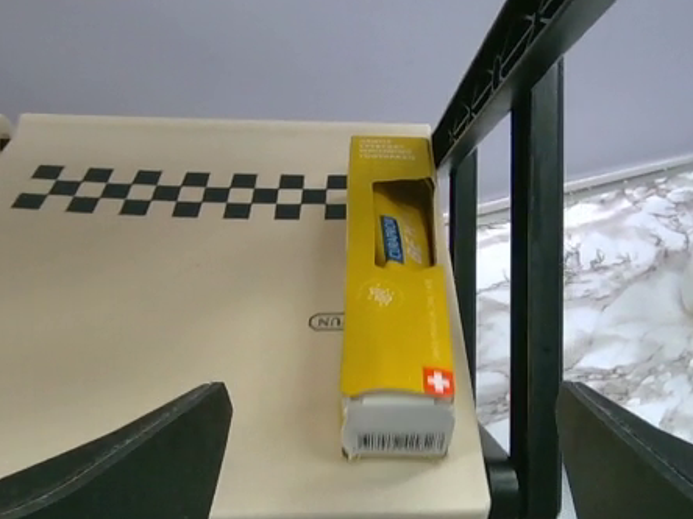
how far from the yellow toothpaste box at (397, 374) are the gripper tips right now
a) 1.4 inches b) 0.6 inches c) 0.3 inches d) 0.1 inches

a

